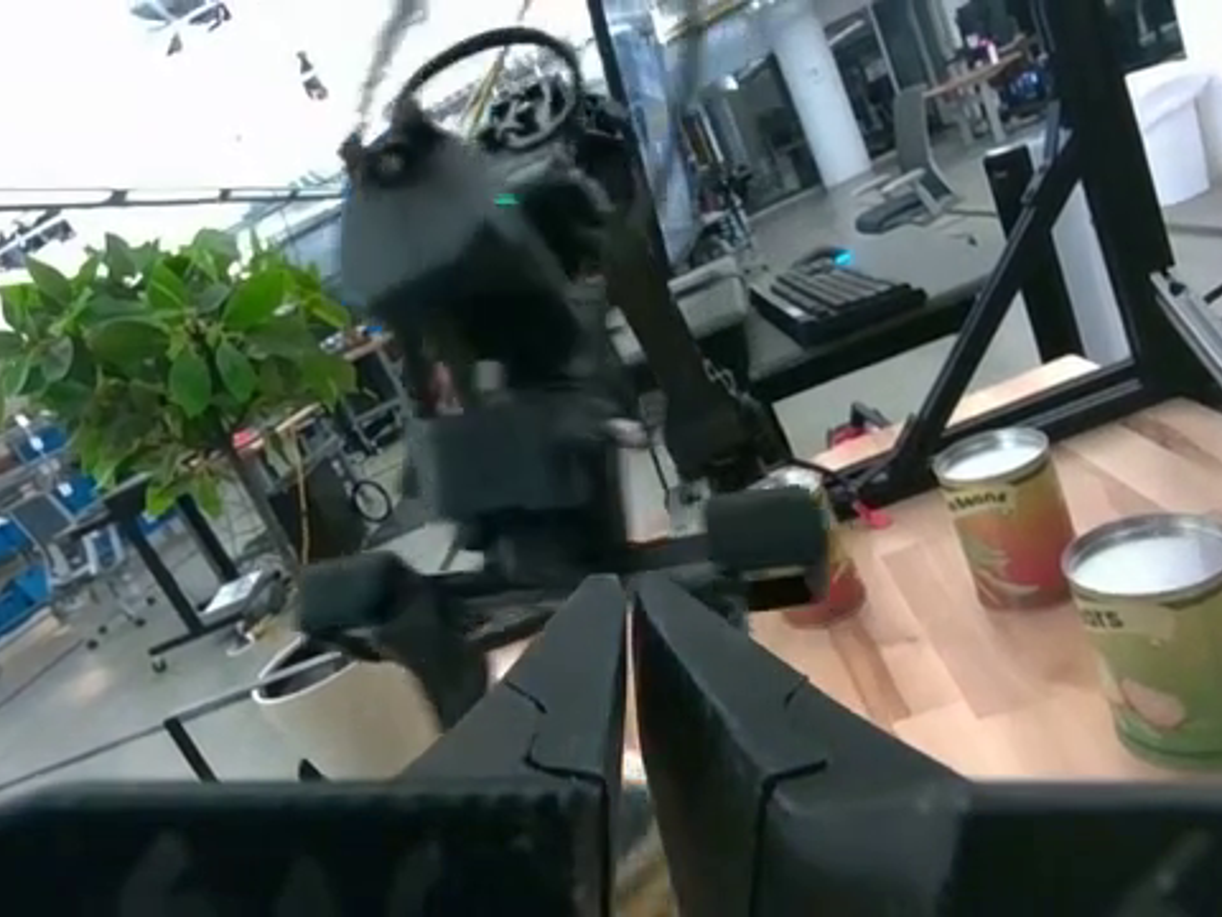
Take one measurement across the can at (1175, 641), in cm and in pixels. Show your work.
True span ≈ 11.5 cm
Opposite edges: (1141, 514), (1210, 767)
Span in pixels = √((1210 - 1141)² + (767 - 514)²) = 262 px
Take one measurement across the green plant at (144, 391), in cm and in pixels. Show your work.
True span ≈ 18.5 cm
Opposite edges: (98, 481), (226, 235)
Span in pixels = √((226 - 98)² + (481 - 235)²) = 277 px
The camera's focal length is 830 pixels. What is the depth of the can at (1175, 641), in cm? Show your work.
Depth = focal length · true span / span in pixels = 830 · 11.5 / 262 = 36.4 cm
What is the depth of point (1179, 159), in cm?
376.9
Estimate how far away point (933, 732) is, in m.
0.463
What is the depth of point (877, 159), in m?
5.227
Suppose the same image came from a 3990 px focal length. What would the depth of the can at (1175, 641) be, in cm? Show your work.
Depth = focal length · true span / span in pixels = 3990 · 11.5 / 262 = 175.1 cm
